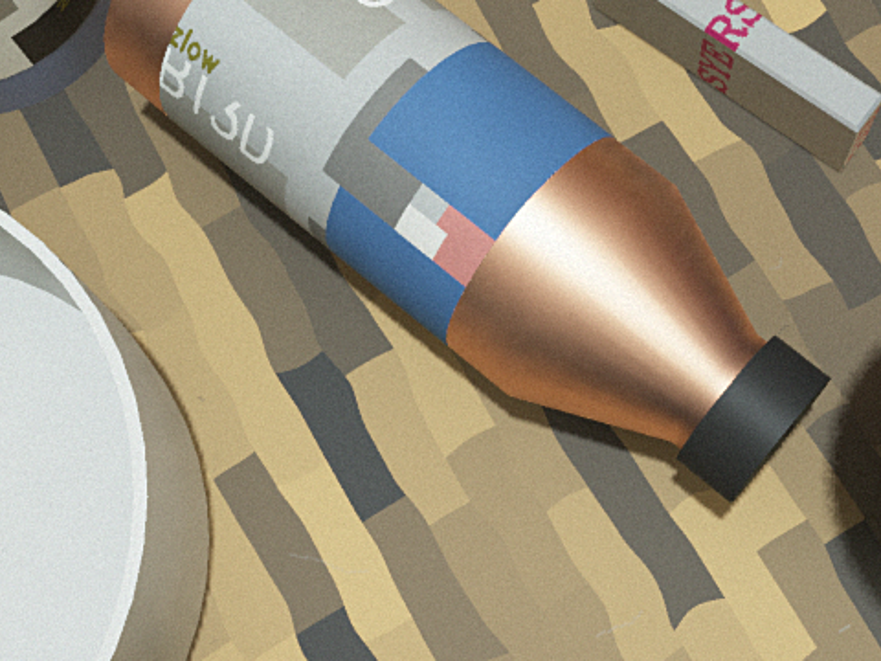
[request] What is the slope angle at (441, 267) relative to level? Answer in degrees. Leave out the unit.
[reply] 45
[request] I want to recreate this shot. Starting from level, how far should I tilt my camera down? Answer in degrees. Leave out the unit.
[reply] 74
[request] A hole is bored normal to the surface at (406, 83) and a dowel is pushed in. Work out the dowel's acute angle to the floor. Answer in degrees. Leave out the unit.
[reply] 83
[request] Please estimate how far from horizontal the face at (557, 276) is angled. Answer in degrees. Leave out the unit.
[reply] 18
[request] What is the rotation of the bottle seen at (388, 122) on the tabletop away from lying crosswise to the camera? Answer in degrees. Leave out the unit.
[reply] 41
